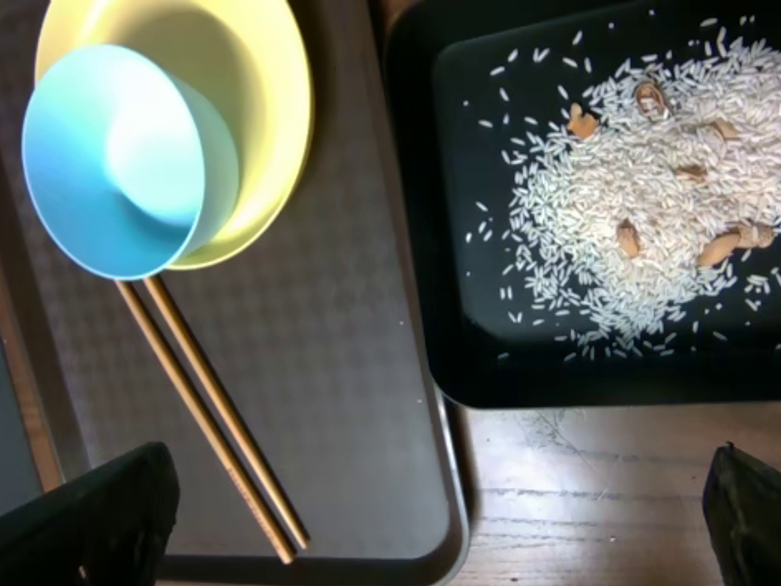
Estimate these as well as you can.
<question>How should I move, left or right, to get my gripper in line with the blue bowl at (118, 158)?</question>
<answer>left</answer>
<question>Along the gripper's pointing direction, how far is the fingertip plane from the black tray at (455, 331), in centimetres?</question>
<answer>18.4 cm</answer>
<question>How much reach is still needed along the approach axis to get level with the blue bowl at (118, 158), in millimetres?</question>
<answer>259 mm</answer>
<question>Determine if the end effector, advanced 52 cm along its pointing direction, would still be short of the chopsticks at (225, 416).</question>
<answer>no</answer>
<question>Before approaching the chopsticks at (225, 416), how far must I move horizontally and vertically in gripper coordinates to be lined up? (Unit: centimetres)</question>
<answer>13.6 cm to the left, 14.4 cm down</answer>
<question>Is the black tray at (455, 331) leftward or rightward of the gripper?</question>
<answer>right</answer>
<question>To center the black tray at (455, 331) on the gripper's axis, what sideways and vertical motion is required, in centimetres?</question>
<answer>1.1 cm to the right, 6.7 cm down</answer>
